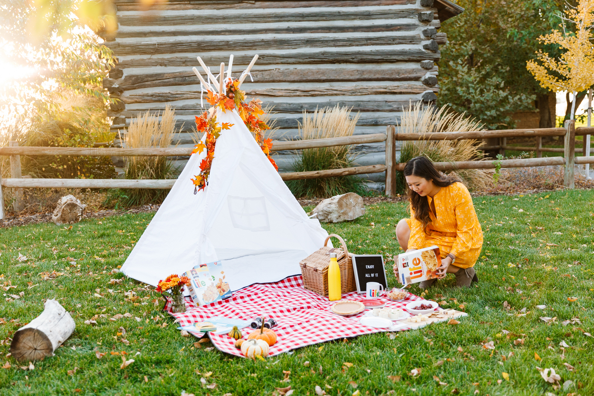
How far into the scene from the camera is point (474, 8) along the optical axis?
44.8 ft

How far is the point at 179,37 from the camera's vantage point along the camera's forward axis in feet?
26.2

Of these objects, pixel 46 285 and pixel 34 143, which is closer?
pixel 46 285

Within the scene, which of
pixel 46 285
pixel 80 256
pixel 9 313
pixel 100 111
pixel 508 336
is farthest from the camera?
pixel 100 111

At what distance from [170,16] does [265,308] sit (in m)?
6.76

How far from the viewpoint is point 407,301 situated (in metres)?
3.09

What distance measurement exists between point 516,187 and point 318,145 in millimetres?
3652

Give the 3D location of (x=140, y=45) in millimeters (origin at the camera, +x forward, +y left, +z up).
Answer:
(7891, 2896, 2824)

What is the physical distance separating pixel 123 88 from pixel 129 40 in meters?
0.89

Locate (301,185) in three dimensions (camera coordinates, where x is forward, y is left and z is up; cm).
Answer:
(698, -7, 21)

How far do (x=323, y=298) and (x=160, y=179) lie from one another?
4034 mm

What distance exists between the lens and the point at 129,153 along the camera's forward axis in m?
6.45

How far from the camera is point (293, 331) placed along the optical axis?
104 inches

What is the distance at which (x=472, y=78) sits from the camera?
12.2 meters

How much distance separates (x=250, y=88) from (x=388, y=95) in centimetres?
264

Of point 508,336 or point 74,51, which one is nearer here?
point 508,336

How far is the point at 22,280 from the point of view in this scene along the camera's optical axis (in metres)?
3.62

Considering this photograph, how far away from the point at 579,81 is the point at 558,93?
9.46 meters

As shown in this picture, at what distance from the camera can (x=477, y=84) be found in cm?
1292

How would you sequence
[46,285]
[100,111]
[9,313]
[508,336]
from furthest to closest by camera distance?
1. [100,111]
2. [46,285]
3. [9,313]
4. [508,336]

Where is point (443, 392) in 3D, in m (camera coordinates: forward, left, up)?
(1.96, -0.67, -0.90)

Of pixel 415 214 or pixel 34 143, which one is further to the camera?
pixel 34 143

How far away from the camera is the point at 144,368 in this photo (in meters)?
2.27
